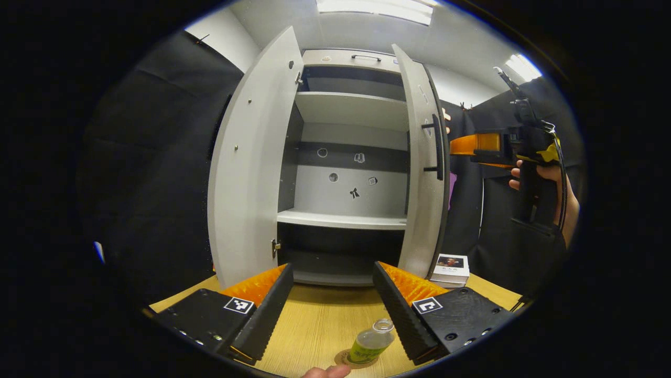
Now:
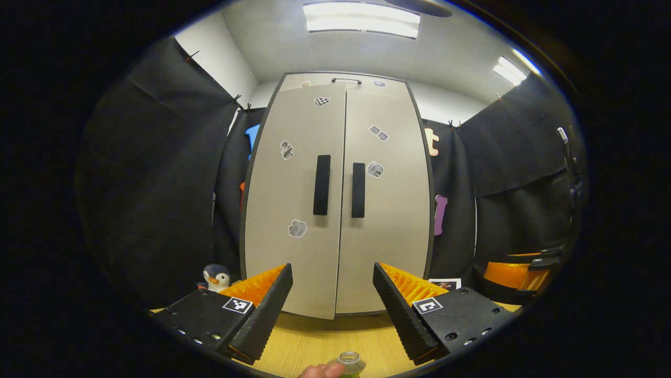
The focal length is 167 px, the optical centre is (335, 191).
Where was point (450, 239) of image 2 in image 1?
[457, 216]
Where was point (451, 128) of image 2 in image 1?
[463, 110]
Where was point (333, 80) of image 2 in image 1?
[353, 56]
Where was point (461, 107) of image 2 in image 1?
[473, 91]
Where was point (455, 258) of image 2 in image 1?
[462, 237]
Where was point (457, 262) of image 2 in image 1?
[464, 241]
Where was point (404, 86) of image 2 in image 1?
[422, 67]
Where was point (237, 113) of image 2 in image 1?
hidden
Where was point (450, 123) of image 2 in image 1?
[461, 104]
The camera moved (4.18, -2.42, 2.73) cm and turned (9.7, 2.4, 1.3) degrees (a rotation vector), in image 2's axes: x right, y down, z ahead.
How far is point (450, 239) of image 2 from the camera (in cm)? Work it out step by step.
Same point in image 1: (457, 216)
Lens distortion: too large to triangulate
Depth ≈ 87.1 cm
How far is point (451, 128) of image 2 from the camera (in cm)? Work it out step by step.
Same point in image 1: (463, 110)
Lens distortion: too large to triangulate
Depth ≈ 101.7 cm
